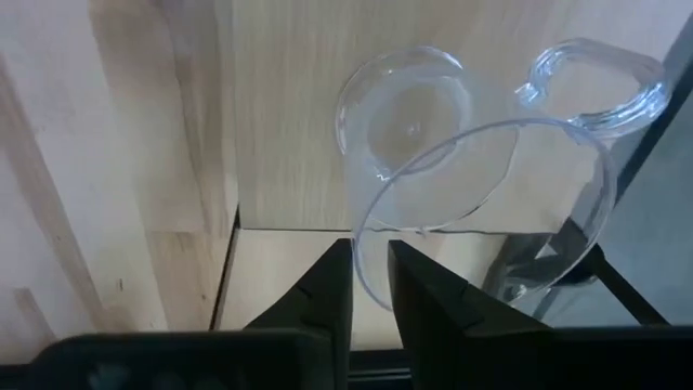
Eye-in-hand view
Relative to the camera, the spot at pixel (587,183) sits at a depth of 8.8 inches.
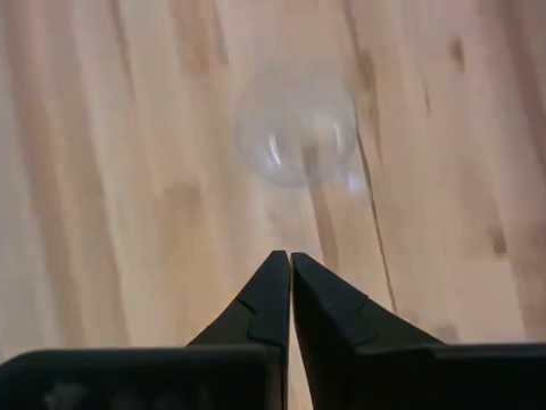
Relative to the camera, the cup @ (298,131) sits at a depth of 11.4 inches.
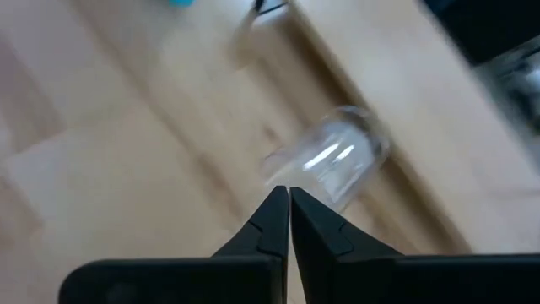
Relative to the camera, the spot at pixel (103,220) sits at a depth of 7.1 inches.
